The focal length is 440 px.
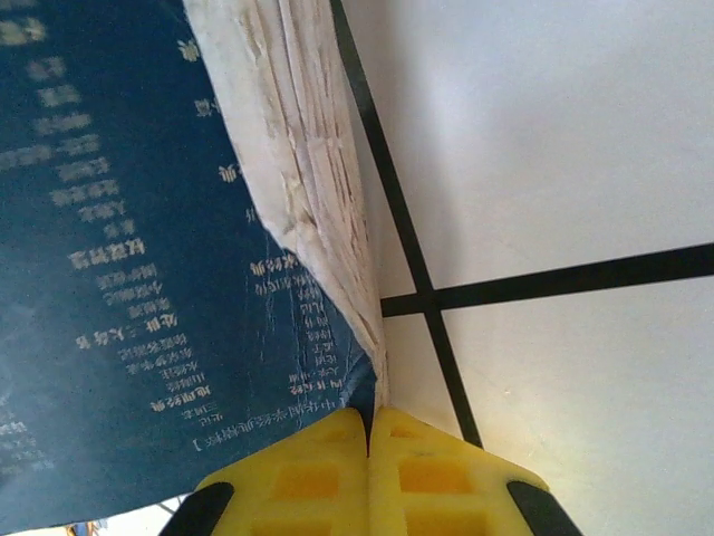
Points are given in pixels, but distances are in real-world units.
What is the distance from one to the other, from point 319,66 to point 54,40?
1.59 inches

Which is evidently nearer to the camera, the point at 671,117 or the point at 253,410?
the point at 671,117

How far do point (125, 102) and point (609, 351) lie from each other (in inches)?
3.32

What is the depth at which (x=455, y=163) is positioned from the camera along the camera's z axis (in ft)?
0.234

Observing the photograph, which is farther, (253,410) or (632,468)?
(253,410)

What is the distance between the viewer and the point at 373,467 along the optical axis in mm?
67

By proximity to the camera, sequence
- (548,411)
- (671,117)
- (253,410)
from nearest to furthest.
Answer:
(671,117) < (548,411) < (253,410)

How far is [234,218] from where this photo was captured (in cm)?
8.1

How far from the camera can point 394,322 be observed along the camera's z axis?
90 millimetres

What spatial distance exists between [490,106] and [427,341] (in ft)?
0.143

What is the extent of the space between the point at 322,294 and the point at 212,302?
0.022m

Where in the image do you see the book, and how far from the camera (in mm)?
[123,257], 80 mm

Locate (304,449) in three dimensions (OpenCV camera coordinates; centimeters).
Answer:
(-0.9, 3.0, 7.4)

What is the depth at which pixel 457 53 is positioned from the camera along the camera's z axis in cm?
6.6

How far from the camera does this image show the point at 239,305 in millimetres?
87

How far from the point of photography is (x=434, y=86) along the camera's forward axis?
70mm

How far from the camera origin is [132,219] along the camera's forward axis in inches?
3.07

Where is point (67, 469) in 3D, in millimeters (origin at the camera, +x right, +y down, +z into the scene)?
(-63, 43, 95)
